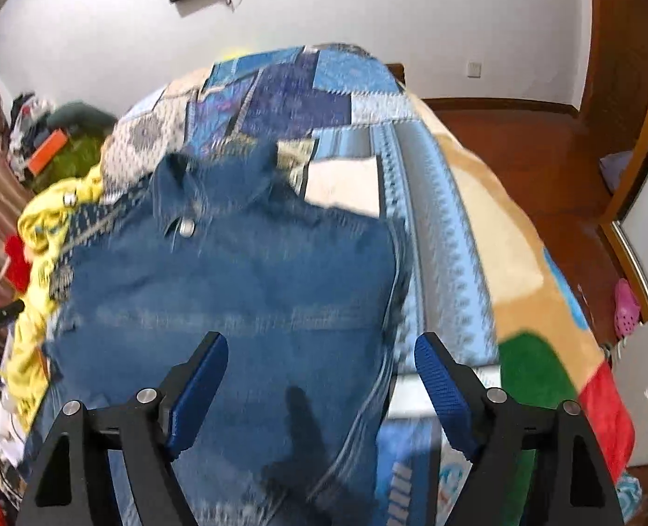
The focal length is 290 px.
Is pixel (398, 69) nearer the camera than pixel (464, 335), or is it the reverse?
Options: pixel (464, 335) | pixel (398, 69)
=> pixel (464, 335)
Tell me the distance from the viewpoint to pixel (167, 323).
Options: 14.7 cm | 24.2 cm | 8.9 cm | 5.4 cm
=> 24.2 cm
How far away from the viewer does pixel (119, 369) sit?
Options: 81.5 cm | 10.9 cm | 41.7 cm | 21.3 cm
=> 21.3 cm
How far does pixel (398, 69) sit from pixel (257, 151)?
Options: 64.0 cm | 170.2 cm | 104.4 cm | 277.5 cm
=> 64.0 cm
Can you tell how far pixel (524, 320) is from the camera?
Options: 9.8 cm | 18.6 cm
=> 18.6 cm
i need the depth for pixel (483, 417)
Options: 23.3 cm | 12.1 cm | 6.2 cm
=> 6.2 cm
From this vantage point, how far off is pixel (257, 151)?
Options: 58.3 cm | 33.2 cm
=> 33.2 cm
